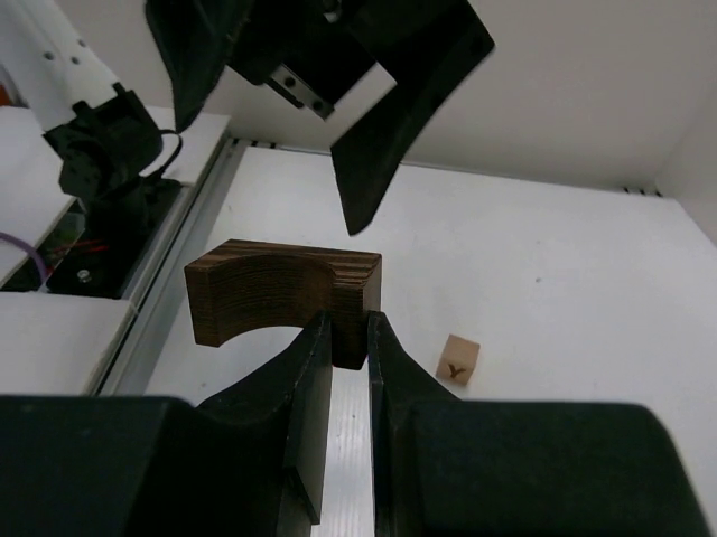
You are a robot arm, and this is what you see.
The block at [459, 358] measures 3.1 cm across.
The distance between the lens and the block at [459, 358] is 39.4 cm.
